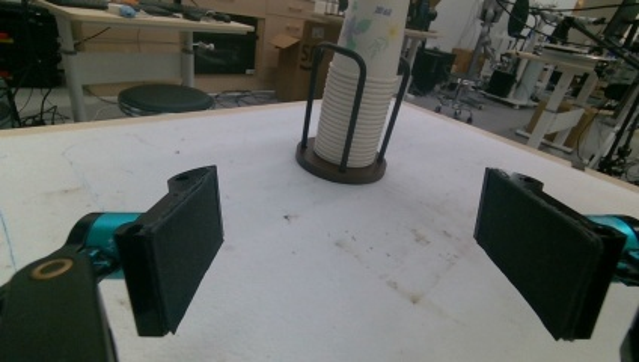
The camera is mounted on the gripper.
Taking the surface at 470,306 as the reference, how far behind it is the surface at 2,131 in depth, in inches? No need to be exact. 4 inches
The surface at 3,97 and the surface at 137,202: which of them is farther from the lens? The surface at 3,97
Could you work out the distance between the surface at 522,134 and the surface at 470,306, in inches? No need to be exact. 149 inches
